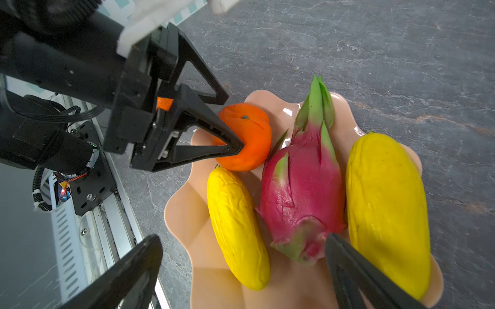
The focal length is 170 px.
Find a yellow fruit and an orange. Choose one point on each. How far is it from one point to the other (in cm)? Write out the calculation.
Yellow fruit: at (235, 227), depth ≈ 17.2 cm
Orange: at (249, 142), depth ≈ 18.1 cm
Difference across the image ≈ 8.1 cm
Depth difference = 18.1 − 17.2 = 0.9 cm
Distance = √(difference across the image² + depth difference²) = √(8.1² + 0.9²) = 8.1 cm
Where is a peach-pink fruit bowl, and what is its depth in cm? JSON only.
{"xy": [187, 214], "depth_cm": 20.1}
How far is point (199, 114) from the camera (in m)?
0.117
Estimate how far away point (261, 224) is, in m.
0.197
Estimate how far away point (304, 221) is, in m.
0.144
